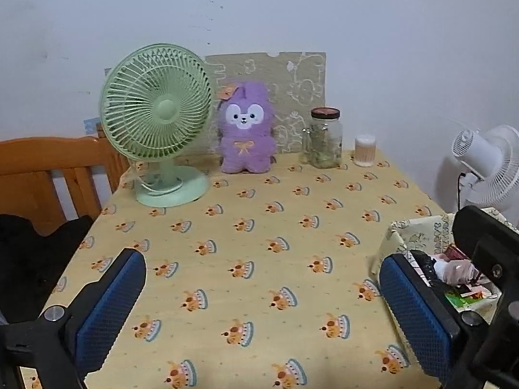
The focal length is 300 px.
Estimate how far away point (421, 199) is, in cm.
56.8
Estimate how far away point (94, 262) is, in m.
0.428
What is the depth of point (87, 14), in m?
0.620
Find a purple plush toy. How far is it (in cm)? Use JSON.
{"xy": [248, 143], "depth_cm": 69.9}
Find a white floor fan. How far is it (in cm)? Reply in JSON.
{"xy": [497, 156], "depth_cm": 68.0}
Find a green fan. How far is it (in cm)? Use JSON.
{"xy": [157, 96], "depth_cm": 47.2}
